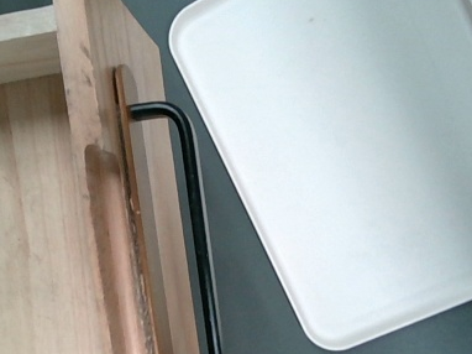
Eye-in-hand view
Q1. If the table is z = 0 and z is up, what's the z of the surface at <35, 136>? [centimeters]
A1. Roughly 20.5 cm

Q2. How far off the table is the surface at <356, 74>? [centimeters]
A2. Roughly 0.0 cm

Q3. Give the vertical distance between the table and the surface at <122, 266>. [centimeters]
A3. Roughly 29.9 cm

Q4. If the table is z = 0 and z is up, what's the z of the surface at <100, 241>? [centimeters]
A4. Roughly 30.1 cm

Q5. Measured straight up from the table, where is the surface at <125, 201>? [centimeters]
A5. Roughly 28.3 cm

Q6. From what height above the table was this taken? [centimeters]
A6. Roughly 50.1 cm

